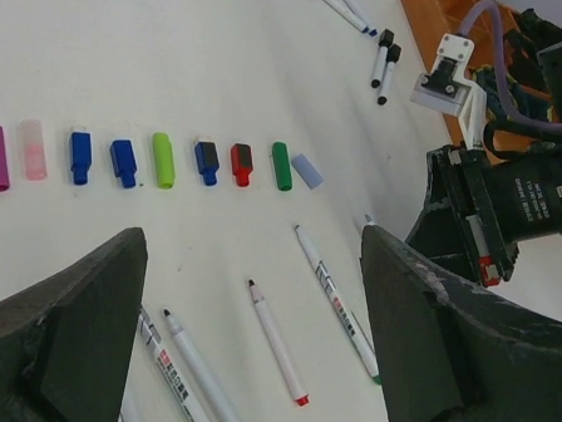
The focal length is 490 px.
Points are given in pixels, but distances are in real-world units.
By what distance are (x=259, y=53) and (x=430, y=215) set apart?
22.5 centimetres

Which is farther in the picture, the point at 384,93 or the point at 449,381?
the point at 384,93

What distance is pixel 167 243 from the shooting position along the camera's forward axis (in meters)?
0.329

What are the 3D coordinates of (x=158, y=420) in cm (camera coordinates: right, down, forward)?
(-6.9, 11.7, 27.9)

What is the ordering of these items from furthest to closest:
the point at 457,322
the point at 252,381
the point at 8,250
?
the point at 252,381, the point at 8,250, the point at 457,322

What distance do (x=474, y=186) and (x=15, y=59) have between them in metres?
0.328

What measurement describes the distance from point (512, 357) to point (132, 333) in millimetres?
98

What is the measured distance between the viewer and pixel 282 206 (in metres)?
0.393

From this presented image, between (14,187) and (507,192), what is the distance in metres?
0.317

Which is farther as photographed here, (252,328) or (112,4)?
(112,4)

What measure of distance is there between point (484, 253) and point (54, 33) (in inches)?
13.70

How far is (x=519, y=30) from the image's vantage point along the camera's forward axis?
696 mm

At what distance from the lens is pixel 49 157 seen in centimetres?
31.1

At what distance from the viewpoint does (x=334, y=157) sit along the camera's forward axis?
450 millimetres

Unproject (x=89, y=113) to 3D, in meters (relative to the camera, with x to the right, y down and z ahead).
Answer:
(-0.137, -0.069, 0.340)

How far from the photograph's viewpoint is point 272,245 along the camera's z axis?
14.64 inches

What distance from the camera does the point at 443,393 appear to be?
87 millimetres

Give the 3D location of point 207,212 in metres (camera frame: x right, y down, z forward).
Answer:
(-0.053, 0.001, 0.355)

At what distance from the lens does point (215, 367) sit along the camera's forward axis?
310 millimetres

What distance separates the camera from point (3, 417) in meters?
0.066

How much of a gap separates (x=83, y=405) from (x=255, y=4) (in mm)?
470

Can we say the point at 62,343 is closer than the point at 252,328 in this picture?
Yes

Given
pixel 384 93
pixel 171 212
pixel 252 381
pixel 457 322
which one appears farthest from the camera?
pixel 384 93
